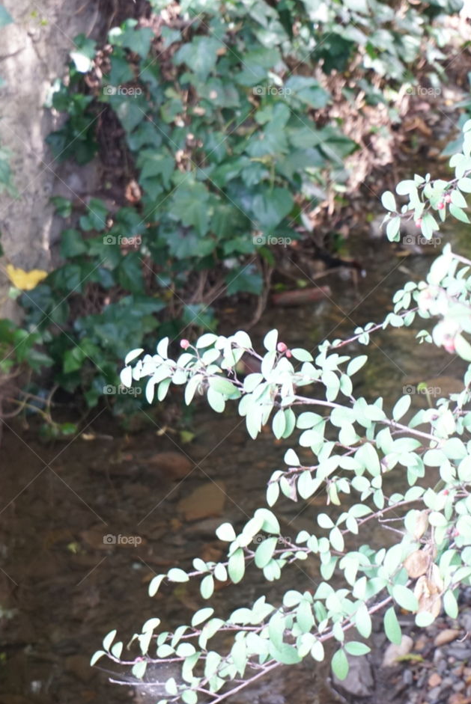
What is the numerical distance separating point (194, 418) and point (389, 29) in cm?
209

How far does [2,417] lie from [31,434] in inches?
4.8

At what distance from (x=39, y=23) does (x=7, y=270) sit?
2.97 ft

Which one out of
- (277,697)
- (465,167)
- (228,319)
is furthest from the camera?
(228,319)

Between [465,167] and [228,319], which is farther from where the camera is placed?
[228,319]

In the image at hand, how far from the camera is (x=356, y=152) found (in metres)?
4.47

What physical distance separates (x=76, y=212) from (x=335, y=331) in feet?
3.92

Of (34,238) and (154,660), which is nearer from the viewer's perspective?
(154,660)

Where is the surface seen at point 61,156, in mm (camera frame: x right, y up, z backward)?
(-657, 739, -3350)

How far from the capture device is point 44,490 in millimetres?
3067

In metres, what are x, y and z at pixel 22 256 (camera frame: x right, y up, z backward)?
(-0.80, 0.36, -3.34)

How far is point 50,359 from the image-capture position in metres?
3.19

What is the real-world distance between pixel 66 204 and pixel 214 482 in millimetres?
1183

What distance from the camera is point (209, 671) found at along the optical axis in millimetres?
1102

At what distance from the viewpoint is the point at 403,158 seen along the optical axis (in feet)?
15.9

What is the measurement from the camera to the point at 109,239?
10.8 feet

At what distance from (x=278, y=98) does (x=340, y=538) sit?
96.1 inches

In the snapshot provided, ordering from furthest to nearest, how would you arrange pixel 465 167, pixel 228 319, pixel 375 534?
pixel 228 319, pixel 375 534, pixel 465 167

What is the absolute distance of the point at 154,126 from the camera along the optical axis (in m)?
3.33

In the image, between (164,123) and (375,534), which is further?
(164,123)

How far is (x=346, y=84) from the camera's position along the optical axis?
414cm

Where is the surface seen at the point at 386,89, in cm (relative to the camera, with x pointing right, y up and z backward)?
(76, 133, -451)

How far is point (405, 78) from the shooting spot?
170 inches
